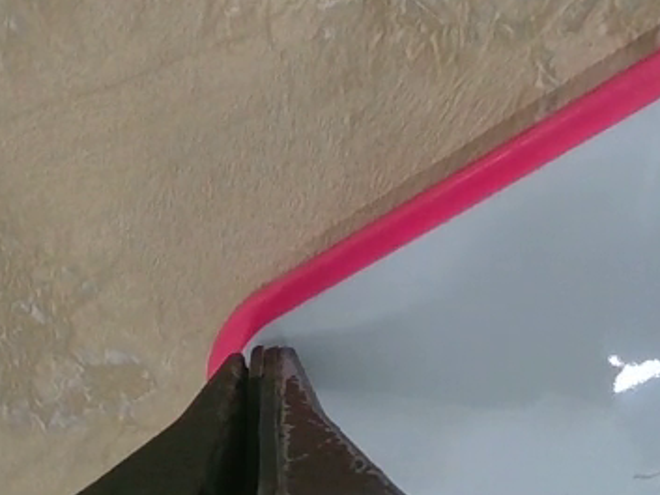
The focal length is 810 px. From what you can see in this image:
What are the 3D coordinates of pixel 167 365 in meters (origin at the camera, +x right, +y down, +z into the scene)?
(-0.034, 0.024, 0.166)

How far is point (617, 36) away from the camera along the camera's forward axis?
11.9 cm

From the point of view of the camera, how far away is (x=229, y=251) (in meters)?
0.152

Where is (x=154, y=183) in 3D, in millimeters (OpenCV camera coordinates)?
(-33, -12, 151)

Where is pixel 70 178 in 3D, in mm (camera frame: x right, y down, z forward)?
(-51, -14, 156)

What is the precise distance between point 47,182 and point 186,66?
0.132ft

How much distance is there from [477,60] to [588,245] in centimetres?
3.4

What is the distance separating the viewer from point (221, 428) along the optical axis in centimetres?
10.5

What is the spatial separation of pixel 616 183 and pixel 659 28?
24 mm

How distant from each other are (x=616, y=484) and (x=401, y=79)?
8.1 cm

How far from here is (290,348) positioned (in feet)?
0.487

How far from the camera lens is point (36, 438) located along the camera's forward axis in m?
0.186

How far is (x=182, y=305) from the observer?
0.160m

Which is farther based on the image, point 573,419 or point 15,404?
point 15,404

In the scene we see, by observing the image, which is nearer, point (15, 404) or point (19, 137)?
point (19, 137)

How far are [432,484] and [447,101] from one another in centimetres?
7.4

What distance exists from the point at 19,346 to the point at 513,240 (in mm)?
111

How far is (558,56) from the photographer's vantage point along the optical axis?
12.3 cm

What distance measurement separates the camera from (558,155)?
12.6 cm

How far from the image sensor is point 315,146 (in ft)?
0.457

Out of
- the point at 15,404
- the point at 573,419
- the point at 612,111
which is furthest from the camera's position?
the point at 15,404

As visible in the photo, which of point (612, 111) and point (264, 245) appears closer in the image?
point (612, 111)

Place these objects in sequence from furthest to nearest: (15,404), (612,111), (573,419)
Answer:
(15,404) → (573,419) → (612,111)
